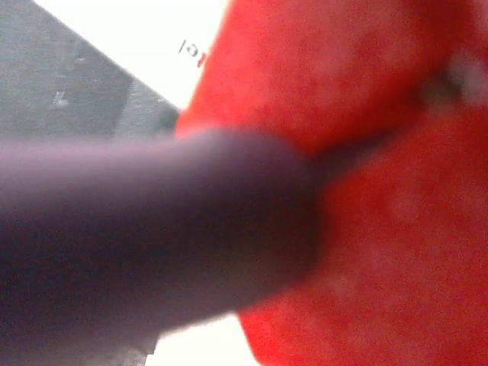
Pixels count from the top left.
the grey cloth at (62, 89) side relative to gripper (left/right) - left
